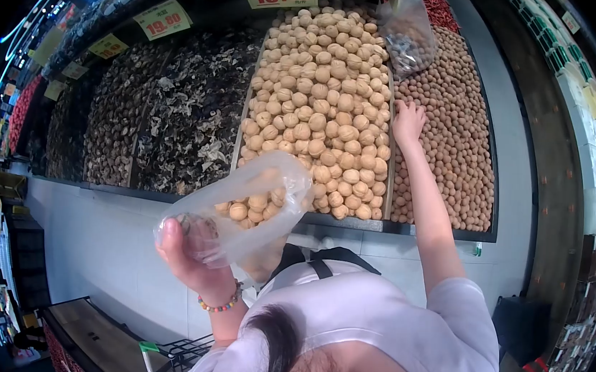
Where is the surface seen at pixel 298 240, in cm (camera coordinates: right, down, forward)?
(0.3, 34.1, 134.6)

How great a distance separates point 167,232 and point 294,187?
0.731 ft

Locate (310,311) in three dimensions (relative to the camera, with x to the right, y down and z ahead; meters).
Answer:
(0.015, 0.147, 0.230)

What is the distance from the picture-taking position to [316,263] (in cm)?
46.5

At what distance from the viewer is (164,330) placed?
1214 mm

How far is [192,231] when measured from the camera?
191 millimetres

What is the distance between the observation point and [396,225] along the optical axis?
508 mm

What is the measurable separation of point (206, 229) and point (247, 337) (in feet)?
0.44

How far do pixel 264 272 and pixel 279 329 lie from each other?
0.682 ft

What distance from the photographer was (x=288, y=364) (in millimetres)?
155

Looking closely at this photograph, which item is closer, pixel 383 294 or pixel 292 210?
pixel 383 294

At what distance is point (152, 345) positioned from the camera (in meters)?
0.48

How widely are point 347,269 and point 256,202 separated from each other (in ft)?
0.81

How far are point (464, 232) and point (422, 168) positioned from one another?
0.916ft

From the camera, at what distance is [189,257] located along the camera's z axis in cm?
18.6

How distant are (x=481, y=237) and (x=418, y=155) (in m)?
0.36

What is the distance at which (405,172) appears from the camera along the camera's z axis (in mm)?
493

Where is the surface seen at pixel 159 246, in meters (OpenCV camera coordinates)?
(-0.131, 0.054, 0.174)

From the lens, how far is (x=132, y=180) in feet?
2.01
